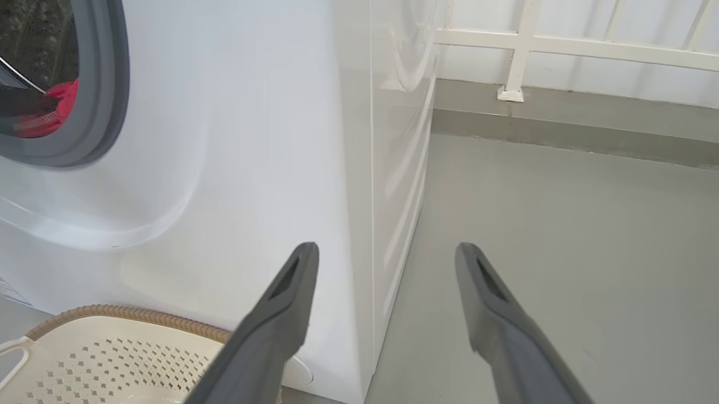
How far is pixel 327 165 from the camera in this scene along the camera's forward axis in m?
0.19

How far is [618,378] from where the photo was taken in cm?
43.2

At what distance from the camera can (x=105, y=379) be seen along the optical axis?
41.9cm

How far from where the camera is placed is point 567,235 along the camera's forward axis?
664 mm

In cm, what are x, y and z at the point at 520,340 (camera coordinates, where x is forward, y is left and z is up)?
(6.9, -3.4, -2.9)

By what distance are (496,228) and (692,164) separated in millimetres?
624

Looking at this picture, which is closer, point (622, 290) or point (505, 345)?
point (505, 345)

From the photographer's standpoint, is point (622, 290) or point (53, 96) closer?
point (53, 96)

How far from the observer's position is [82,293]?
1.363 ft

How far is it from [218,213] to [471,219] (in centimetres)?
57.3

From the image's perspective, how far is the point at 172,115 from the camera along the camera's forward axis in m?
0.23

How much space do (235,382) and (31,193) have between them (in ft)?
1.35

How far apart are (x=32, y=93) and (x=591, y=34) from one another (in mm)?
1220

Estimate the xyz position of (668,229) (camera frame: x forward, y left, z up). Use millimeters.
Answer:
(664, -638, -56)

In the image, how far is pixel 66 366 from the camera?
38.2cm

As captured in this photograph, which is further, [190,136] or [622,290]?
[622,290]

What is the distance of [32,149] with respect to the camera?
11.88 inches
